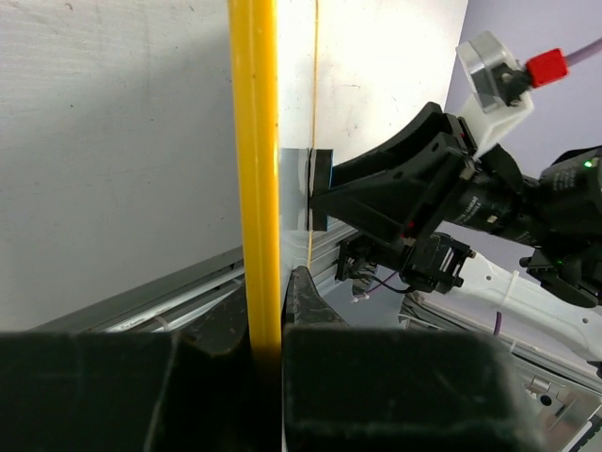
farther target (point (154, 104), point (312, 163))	Point (312, 163)
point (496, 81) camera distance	23.6 cm
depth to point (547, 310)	46.9 cm
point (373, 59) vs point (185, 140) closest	Point (185, 140)
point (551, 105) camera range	64.5 cm
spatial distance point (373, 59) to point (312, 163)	23.1 cm
